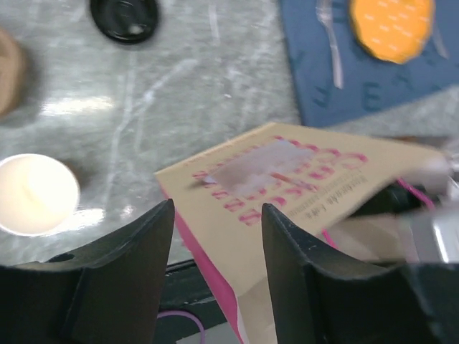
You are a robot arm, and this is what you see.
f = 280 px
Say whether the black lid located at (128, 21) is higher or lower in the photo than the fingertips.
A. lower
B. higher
B

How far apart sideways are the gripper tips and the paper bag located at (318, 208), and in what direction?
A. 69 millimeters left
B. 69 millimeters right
B

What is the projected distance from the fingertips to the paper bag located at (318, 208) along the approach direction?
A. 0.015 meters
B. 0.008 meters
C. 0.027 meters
C

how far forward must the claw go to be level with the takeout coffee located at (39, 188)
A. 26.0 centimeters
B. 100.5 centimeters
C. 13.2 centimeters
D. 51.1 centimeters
C

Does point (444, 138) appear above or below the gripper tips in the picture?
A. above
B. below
A

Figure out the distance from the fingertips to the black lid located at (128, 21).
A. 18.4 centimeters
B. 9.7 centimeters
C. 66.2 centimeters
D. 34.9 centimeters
D

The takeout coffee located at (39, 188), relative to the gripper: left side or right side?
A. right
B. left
B

